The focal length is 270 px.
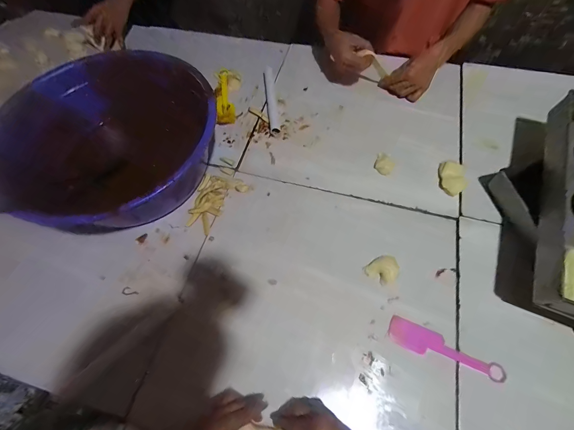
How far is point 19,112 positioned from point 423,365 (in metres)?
0.897

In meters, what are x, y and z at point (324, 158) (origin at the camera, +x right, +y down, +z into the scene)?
(0.090, -0.134, 0.648)

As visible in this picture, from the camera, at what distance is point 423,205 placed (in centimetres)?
59.5

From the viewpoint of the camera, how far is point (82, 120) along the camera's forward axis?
66.0cm

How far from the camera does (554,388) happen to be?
0.484 metres

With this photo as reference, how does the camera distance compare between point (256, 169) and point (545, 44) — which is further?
point (545, 44)

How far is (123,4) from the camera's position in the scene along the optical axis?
0.825 meters

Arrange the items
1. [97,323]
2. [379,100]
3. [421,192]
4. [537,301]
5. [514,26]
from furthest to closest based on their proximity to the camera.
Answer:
[514,26] > [379,100] > [421,192] > [97,323] > [537,301]

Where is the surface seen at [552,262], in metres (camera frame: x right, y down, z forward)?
(0.411, 0.074, 0.422)

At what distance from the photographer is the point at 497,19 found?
0.973 meters

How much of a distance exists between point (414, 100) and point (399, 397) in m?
0.667

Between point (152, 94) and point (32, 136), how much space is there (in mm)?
259

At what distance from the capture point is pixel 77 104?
24.99 inches

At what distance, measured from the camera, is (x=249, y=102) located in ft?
2.438

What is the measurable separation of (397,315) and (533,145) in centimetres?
48.3

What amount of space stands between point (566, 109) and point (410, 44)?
412 millimetres

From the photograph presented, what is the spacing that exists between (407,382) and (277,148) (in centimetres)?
53.8

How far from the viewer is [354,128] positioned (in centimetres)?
67.8

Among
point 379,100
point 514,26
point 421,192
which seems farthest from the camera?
point 514,26

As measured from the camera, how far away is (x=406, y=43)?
2.524ft

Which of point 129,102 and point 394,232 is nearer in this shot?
point 394,232

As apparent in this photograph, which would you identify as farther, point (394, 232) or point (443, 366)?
point (394, 232)

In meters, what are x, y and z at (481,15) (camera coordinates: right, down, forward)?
(0.459, -0.472, 0.642)
